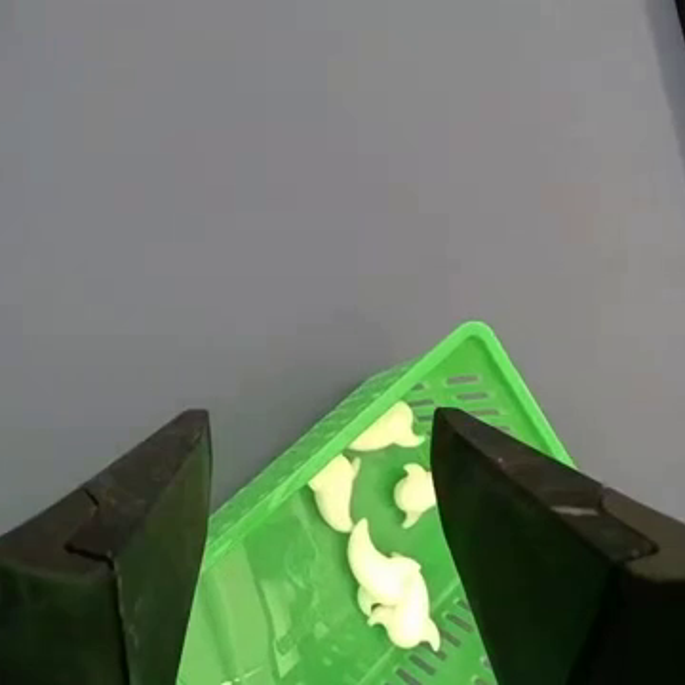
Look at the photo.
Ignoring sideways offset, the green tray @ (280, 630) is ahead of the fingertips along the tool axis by seven centimetres.
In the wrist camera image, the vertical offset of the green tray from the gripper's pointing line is twelve centimetres down.
